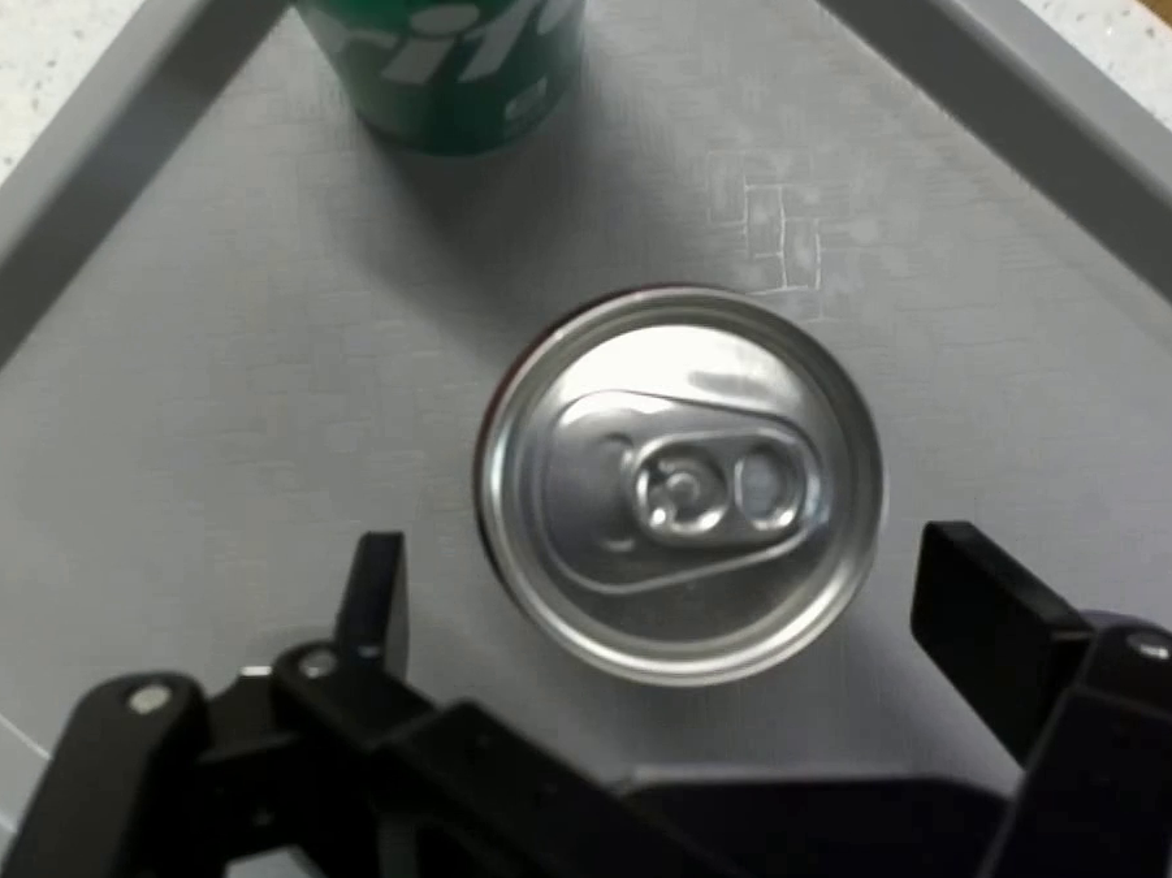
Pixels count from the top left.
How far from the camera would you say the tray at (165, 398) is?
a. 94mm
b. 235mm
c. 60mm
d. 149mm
b
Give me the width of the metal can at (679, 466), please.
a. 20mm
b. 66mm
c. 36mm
b
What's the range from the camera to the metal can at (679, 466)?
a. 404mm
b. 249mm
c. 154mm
c
